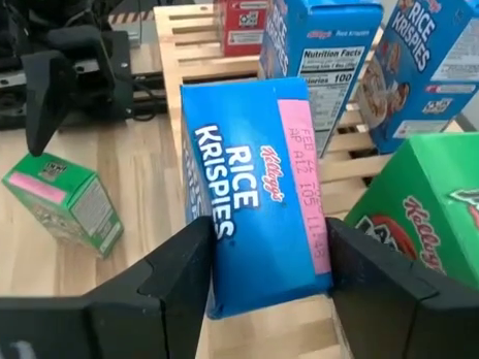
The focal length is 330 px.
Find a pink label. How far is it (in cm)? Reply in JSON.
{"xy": [295, 107], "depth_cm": 10.9}
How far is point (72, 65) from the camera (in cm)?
28.2
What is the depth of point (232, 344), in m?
0.341
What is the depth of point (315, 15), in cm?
16.3
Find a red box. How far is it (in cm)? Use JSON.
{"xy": [235, 8], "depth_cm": 28.9}
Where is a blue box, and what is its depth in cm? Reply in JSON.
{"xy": [457, 27], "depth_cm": 18.4}
